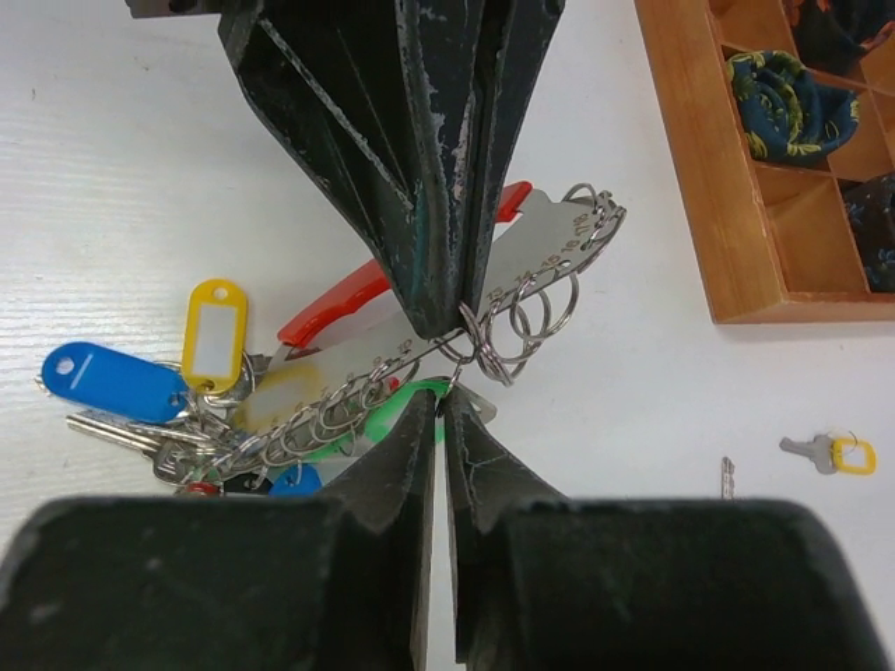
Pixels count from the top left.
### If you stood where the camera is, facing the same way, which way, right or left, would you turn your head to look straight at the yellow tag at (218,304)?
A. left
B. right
A.

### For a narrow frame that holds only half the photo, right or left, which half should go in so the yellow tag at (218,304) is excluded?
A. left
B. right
B.

